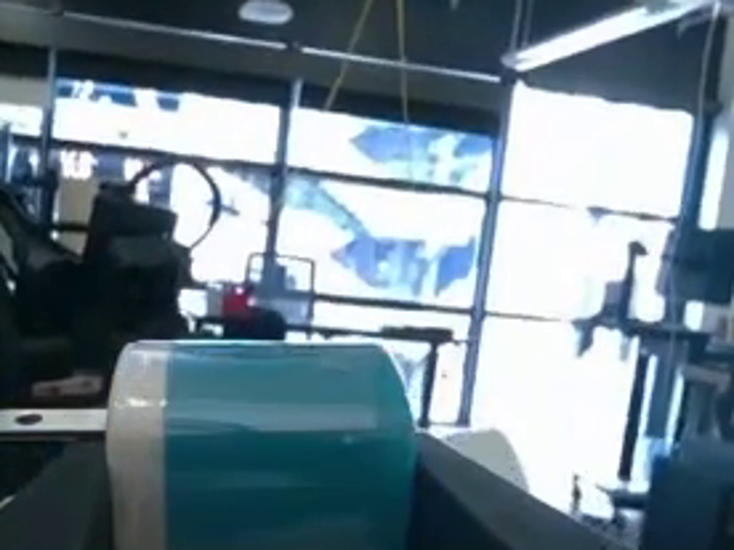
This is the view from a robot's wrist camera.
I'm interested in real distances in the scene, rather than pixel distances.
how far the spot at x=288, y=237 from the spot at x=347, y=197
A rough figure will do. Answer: About 0.4 metres.
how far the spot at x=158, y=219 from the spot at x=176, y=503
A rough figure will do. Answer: About 0.5 metres.
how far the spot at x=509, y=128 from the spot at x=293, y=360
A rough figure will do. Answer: About 5.0 metres.
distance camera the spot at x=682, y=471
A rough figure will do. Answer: About 3.6 metres.
